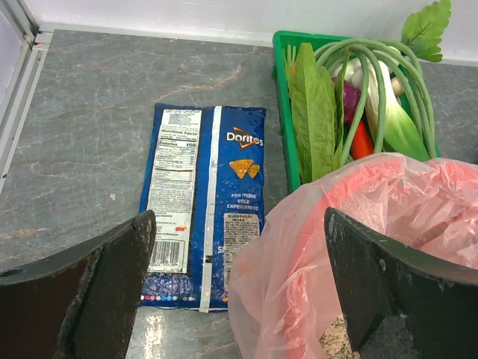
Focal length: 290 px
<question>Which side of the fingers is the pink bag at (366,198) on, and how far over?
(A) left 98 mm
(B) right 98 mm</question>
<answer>B</answer>
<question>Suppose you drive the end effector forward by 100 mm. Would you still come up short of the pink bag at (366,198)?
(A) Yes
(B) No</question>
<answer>B</answer>
